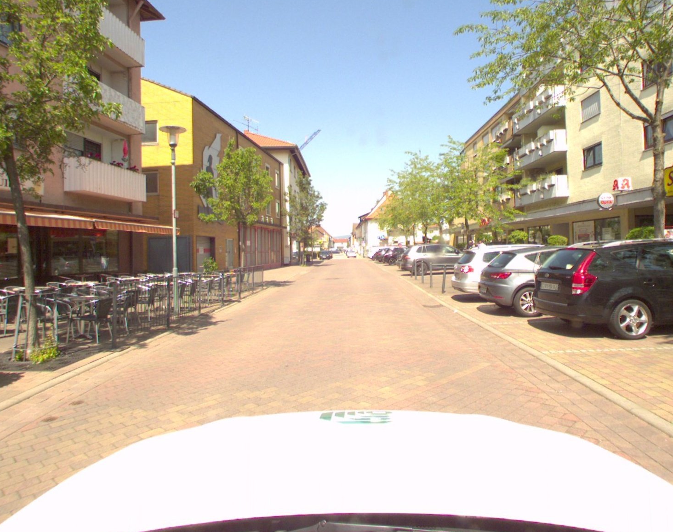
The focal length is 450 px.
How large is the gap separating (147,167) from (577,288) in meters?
23.6

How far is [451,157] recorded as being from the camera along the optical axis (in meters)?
27.5

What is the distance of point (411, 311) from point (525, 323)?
10.1 feet

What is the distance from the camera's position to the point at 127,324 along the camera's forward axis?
31.4 ft

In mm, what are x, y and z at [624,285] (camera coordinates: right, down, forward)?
(4365, 282, 6649)

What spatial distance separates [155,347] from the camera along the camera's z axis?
756 centimetres

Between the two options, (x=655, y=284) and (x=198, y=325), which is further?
(x=198, y=325)

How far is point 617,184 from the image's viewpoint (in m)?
18.4

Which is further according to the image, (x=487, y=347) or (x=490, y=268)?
(x=490, y=268)

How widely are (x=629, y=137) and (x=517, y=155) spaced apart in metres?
11.7

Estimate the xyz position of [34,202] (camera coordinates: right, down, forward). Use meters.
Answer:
(-9.26, -1.94, 13.90)

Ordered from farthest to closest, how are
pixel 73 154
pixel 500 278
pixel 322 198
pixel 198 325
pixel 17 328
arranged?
pixel 322 198 → pixel 198 325 → pixel 500 278 → pixel 73 154 → pixel 17 328

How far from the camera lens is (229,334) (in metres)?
8.53

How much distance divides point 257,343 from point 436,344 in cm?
289

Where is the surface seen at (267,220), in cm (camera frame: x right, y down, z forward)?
(-595, -389, 3868)

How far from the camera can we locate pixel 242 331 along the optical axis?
8782mm

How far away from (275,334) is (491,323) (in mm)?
4149

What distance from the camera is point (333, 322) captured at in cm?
947

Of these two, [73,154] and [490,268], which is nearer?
[73,154]

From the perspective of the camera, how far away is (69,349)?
725 centimetres

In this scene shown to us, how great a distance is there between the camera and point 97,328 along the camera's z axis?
8.26 meters

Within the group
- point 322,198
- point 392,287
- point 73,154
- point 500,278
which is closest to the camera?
point 73,154

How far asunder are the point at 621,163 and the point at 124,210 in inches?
894
